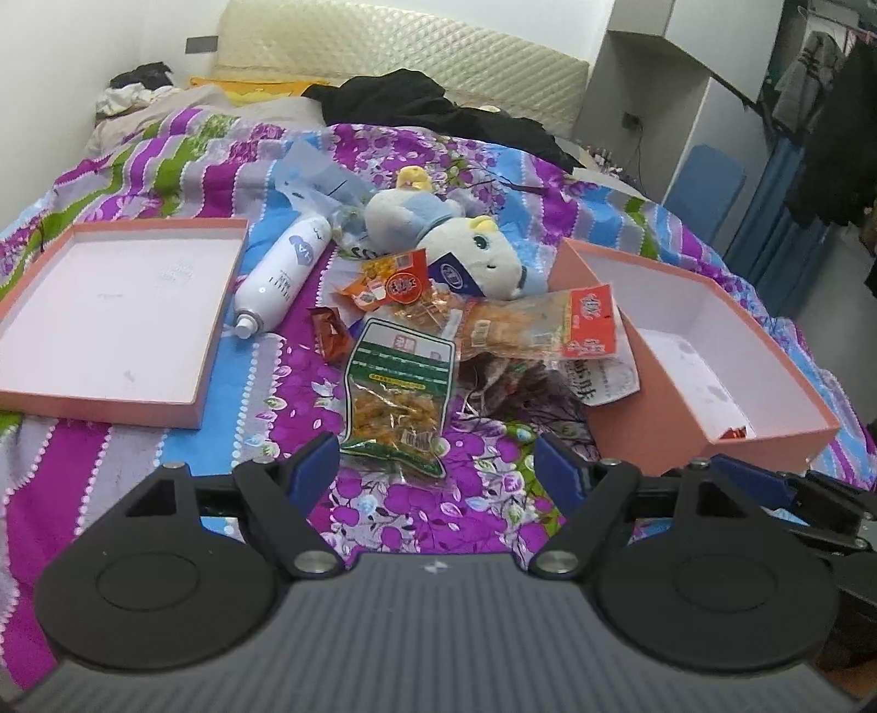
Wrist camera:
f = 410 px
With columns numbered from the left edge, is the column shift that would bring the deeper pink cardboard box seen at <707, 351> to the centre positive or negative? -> negative
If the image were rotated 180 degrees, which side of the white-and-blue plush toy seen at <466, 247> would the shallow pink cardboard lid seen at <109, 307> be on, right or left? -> right
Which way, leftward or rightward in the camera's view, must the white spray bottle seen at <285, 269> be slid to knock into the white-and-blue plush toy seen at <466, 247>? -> rightward
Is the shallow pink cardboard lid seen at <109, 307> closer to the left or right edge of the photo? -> left
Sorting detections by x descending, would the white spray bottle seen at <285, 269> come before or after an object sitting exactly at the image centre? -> after
